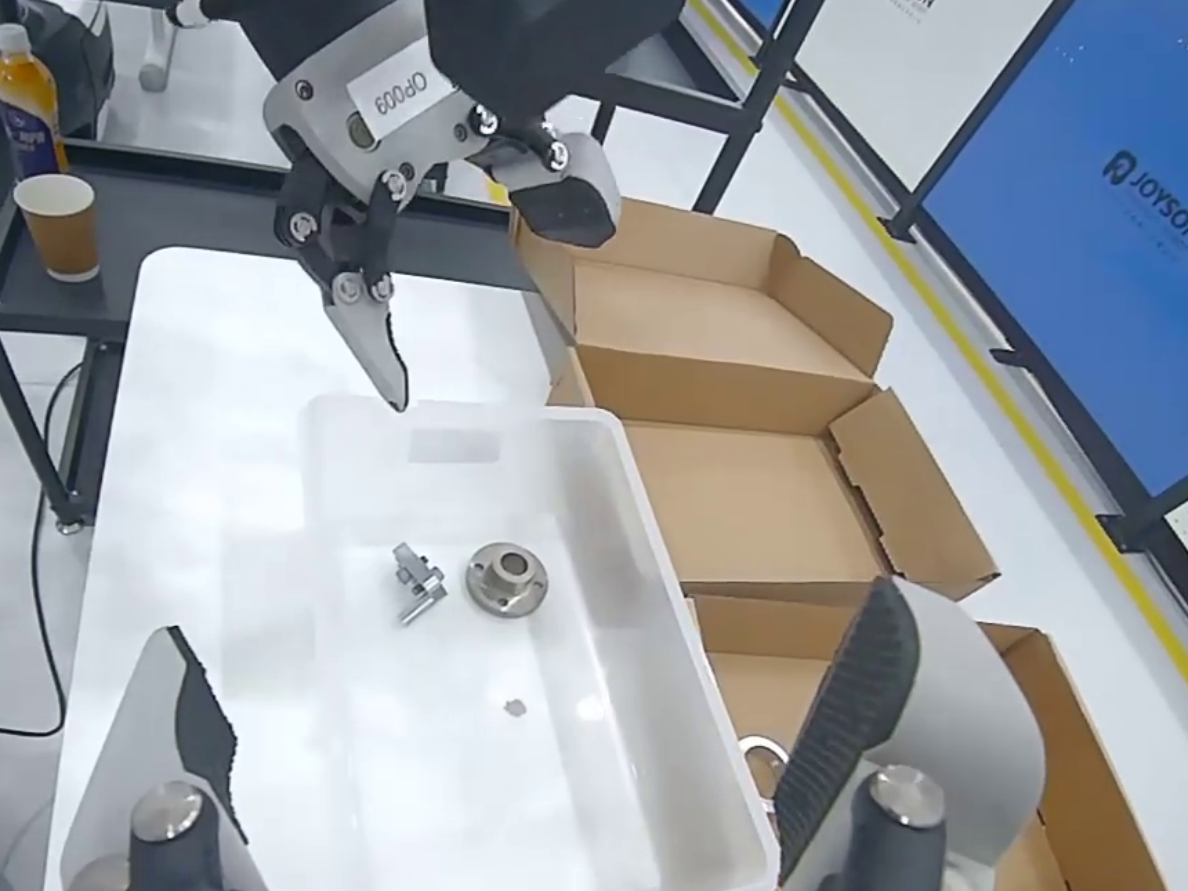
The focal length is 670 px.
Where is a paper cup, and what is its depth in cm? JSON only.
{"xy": [53, 202], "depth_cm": 65.3}
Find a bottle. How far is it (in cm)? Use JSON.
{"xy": [22, 86], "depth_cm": 64.0}
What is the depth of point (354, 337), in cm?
26.2
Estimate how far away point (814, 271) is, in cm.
69.5
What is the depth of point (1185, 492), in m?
1.699
